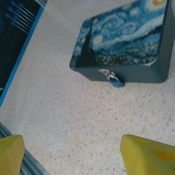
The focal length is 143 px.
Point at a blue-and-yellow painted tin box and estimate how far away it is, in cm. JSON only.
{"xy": [124, 40], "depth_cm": 23.5}
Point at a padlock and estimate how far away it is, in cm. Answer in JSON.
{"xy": [115, 80], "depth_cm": 27.5}
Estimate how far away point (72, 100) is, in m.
0.374
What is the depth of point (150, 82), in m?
0.252
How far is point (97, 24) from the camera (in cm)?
29.6
